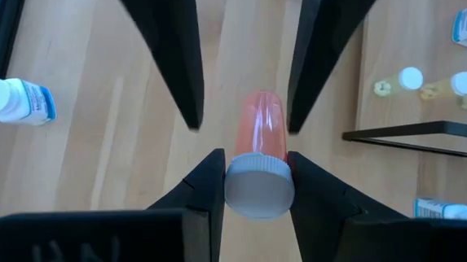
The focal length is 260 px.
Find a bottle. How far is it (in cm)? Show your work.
Pixel: (14, 99)
Endpoints: (12, 122), (16, 79)
Span in pixels = √((16 - 12)² + (122 - 79)²) = 43 px
True span ≈ 5.0 cm
Depth = focal length · true span / span in pixels = 260 · 5.0 / 43 = 30.2 cm
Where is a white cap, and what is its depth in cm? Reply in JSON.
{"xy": [260, 191], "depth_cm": 9.7}
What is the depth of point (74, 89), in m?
0.369
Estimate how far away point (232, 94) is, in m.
0.391
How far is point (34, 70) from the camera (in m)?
0.366
